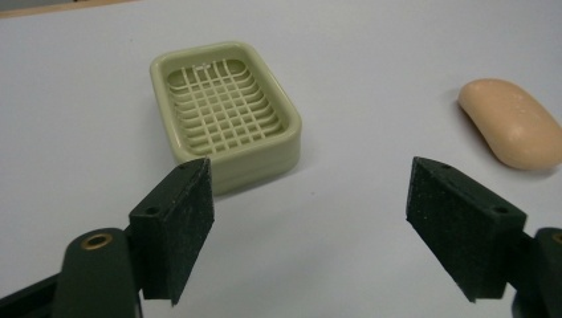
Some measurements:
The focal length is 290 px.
1. what's the real distance the peach soap bar @ (509, 122) to the point at (389, 187)
In inches, please. Roughly is fine. Number only.
4
2. Tell me the distance from the camera to the peach soap bar @ (509, 122). In inches, please. Roughly is fine. Number only.
8
3. For the log: distance between the point at (33, 227) and the point at (175, 107)? In inches, please. Roughly is fine. Number only.
4
4. For this image, determine the depth of the point at (33, 227). In inches, please. Roughly is fine. Number only.
7
5. What's the distance to the pale green soap dish @ (225, 110) from the camera position? In inches, please. Roughly is fine. Number only.
8
